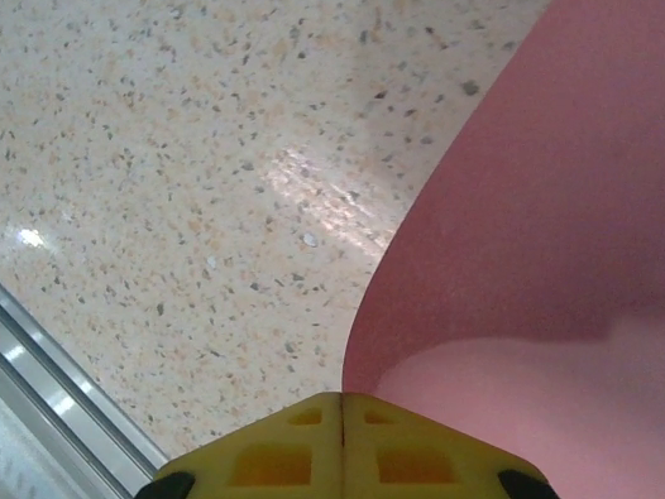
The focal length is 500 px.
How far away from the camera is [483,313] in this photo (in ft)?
0.429

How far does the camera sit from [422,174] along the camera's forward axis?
12.8 centimetres

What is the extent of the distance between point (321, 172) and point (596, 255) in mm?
74

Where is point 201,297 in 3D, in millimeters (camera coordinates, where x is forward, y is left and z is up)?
(178, 47, -17)

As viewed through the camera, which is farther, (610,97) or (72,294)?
(72,294)

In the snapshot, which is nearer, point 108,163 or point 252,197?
point 252,197

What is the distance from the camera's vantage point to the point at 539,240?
121 millimetres

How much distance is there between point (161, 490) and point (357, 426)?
2.9 centimetres

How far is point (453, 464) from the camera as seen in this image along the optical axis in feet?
0.222

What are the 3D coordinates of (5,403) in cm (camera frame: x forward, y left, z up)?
(27.0, 17.8, -8.4)

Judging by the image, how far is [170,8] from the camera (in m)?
0.152

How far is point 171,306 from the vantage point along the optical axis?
0.188 metres

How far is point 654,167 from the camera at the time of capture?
0.107 metres

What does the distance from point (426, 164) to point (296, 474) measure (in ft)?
0.268

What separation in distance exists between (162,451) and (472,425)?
0.141 metres

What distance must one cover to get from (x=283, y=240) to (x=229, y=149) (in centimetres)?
3.4

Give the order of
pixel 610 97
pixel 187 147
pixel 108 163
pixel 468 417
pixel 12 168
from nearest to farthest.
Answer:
pixel 610 97 < pixel 468 417 < pixel 187 147 < pixel 108 163 < pixel 12 168

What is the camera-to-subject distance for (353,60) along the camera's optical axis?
12.8cm

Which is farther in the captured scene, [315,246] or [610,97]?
[315,246]

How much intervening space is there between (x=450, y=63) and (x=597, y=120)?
0.036 m

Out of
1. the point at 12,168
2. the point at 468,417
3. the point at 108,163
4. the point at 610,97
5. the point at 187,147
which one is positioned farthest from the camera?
the point at 12,168

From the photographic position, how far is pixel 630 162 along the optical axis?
0.109 meters

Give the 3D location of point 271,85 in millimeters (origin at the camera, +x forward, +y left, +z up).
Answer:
(142, 18, 48)
